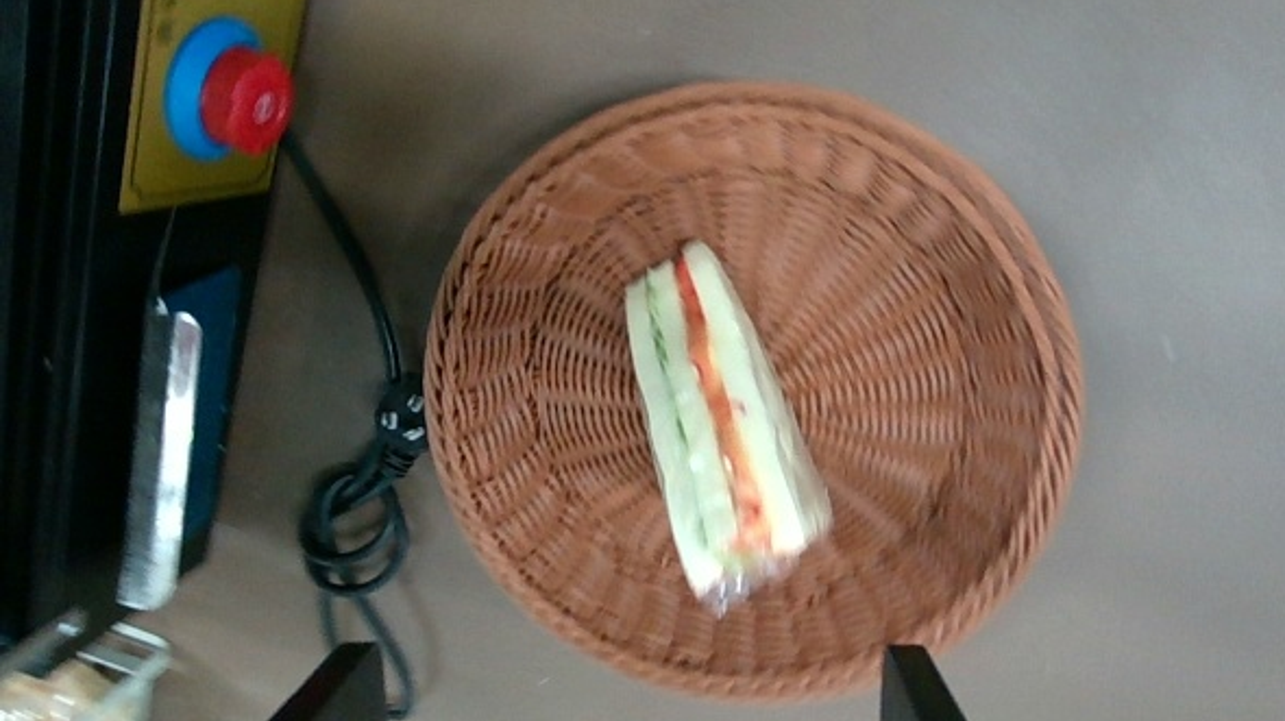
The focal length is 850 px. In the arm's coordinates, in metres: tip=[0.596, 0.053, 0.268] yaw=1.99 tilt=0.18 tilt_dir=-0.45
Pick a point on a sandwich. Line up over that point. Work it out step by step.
Sandwich: at (724, 423)
Going straight down, the gripper lands at: (732, 389)
Gap right in the picture ≈ -0.002 m
Gap up in the picture ≈ -0.011 m
Picture right, in the arm's axes = (cos(yaw), sin(yaw)) = (cos(1.99), sin(1.99)) = (-0.407, 0.913)
Picture up, in the arm's axes = (-sin(yaw), cos(yaw)) = (-0.913, -0.407)
Move = gap right × picture right + gap up × picture up = -0.002 × (-0.407, 0.913) + (-0.011) × (-0.913, -0.407) = (0.011, 0.003) m
Target = tip + move = (0.596, 0.053) + (0.011, 0.003) = (0.607, 0.056) m
Length of the move = √(0.011² + 0.003²) = 0.011 m
Lined up to begin with (within 0.02 m)? 0.011 < 0.02, so yes
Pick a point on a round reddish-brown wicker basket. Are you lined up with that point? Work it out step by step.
Round reddish-brown wicker basket: at (504, 288)
Going straight down, the gripper lands at: (732, 389)
Gap right in the picture ≈ -0.111 m
Gap up in the picture ≈ 0.031 m
Picture right, in the arm's axes = (cos(yaw), sin(yaw)) = (cos(1.99), sin(1.99)) = (-0.407, 0.913)
Picture up, in the arm's axes = (-sin(yaw), cos(yaw)) = (-0.913, -0.407)
Move = gap right × picture right + gap up × picture up = -0.111 × (-0.407, 0.913) + 0.031 × (-0.913, -0.407) = (0.017, -0.114) m
Target = tip + move = (0.596, 0.053) + (0.017, -0.114) = (0.613, -0.061) m
Length of the move = √(0.017² + (-0.114)²) = 0.115 m
Lined up (within 0.02 m)? 0.115 ≥ 0.02, so no
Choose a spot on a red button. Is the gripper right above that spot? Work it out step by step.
Red button: at (242, 101)
Going straight down, the gripper lands at: (732, 389)
Gap right in the picture ≈ -0.193 m
Gap up in the picture ≈ 0.113 m
Picture right, in the arm's axes = (cos(yaw), sin(yaw)) = (cos(1.99), sin(1.99)) = (-0.407, 0.913)
Picture up, in the arm's axes = (-sin(yaw), cos(yaw)) = (-0.913, -0.407)
Move = gap right × picture right + gap up × picture up = -0.193 × (-0.407, 0.913) + 0.113 × (-0.913, -0.407) = (-0.025, -0.222) m
Target = tip + move = (0.596, 0.053) + (-0.025, -0.222) = (0.571, -0.169) m
Length of the move = √((-0.025)² + (-0.222)²) = 0.223 m
Lined up (within 0.02 m)? 0.223 ≥ 0.02, so no
